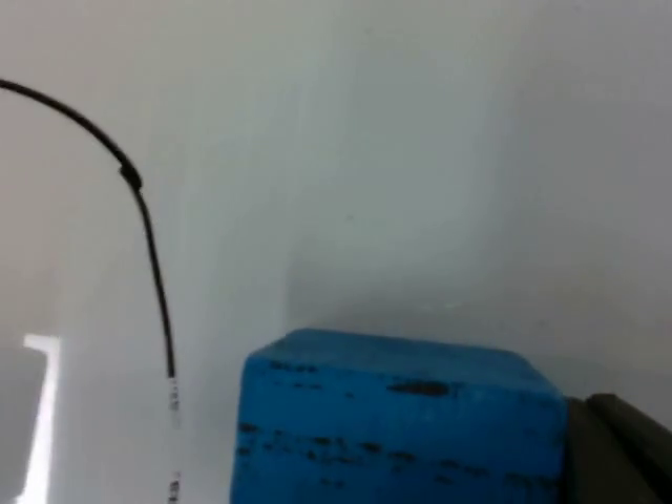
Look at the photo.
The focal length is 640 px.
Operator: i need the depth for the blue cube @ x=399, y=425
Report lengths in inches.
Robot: 4.0 inches
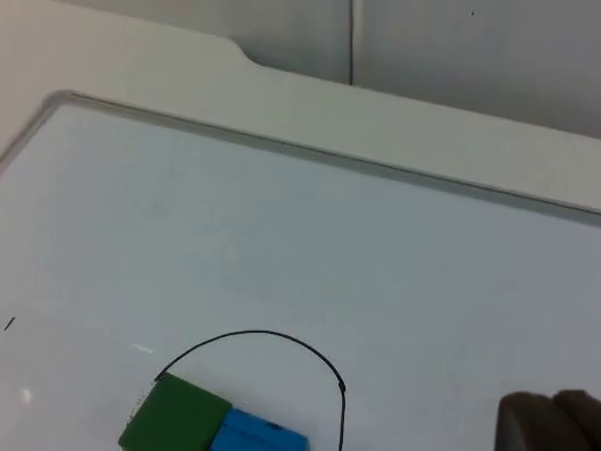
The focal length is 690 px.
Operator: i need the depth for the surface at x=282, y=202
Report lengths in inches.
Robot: 22.2 inches
